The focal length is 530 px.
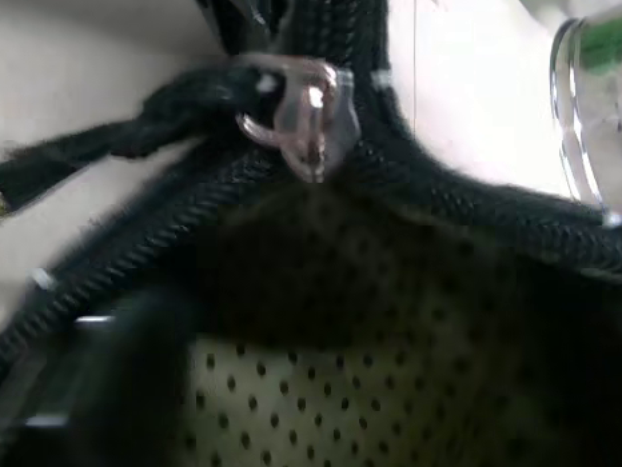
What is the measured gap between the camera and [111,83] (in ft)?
0.504

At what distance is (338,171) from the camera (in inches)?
2.53

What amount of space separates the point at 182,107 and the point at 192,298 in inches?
1.22

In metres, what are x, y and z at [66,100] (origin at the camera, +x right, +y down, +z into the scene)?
(-0.069, -0.037, 0.143)

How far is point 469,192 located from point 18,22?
13.6cm

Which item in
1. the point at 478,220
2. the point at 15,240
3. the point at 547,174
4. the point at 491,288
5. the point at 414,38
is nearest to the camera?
the point at 478,220

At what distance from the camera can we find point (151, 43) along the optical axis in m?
0.164

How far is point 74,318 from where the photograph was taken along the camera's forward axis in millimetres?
64

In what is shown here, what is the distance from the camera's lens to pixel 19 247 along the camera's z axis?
0.423 feet

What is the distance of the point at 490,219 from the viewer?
0.198 feet

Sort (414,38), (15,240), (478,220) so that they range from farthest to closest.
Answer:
(414,38), (15,240), (478,220)

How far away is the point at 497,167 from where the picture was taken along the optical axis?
0.317 metres

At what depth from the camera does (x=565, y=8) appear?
0.436 metres

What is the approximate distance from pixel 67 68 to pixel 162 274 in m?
0.104

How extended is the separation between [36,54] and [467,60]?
252mm

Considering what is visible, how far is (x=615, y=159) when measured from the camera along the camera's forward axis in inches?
14.34

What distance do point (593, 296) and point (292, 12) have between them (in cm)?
5.3

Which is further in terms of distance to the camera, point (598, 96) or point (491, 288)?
point (598, 96)

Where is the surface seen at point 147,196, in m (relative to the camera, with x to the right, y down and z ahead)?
(-0.021, -0.005, 0.067)

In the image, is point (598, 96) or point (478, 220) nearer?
point (478, 220)

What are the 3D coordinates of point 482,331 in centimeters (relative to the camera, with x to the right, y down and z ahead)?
(2.8, 1.6, 8.9)
